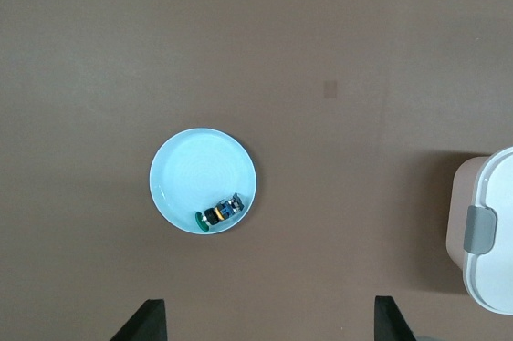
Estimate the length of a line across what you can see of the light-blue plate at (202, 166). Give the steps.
Actual span ≈ 18.4 cm
Edge pixels: (150, 181), (256, 181)
Span in pixels = 256 - 150 = 106 px
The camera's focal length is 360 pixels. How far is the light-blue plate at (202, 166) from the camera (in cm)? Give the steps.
Depth = focal length * actual span / span in pixels = 360 * 18.4 / 106 = 62.5 cm
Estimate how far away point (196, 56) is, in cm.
60.2
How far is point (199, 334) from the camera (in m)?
0.65
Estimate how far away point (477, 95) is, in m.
0.60
